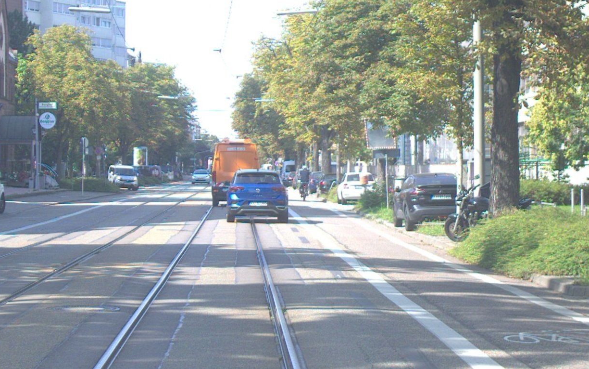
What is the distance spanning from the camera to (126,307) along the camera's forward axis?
1786 centimetres

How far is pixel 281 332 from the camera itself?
1536 centimetres

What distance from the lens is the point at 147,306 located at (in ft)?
59.2

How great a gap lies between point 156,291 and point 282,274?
12.4 feet

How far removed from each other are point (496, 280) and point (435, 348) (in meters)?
9.57

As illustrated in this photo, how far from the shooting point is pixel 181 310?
57.0 feet

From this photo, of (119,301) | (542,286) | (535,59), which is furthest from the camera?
(535,59)

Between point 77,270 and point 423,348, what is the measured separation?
10778 millimetres

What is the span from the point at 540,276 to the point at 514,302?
5.48 meters

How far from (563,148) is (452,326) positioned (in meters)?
46.0

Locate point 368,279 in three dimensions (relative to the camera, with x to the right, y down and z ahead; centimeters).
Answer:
(100, 128, 2243)

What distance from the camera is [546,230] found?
2793 cm

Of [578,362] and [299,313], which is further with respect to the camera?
[299,313]

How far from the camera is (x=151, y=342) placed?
14250 mm

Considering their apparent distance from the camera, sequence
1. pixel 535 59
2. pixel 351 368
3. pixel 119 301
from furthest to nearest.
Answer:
pixel 535 59 > pixel 119 301 > pixel 351 368

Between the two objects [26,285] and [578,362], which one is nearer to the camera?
[578,362]

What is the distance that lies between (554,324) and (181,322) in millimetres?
3705

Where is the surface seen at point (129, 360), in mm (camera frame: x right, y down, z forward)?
(-1301, 1376, 12971)

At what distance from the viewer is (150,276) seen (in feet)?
75.0

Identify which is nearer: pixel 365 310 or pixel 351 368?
pixel 351 368

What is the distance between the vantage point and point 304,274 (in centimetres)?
2345

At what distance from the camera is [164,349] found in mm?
13510

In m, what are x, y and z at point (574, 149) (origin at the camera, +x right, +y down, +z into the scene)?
(10.14, -1.28, 60.11)
